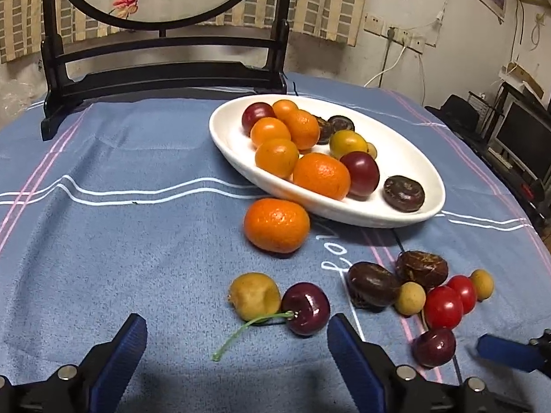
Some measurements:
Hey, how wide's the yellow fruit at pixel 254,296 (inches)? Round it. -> 1 in or so.
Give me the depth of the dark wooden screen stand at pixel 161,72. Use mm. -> About 325 mm.
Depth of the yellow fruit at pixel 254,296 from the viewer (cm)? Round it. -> It's 14 cm away.
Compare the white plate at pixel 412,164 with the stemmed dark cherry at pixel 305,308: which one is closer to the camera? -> The stemmed dark cherry, it seems.
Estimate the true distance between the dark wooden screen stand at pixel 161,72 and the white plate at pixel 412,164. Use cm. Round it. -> Best guess: 36 cm.
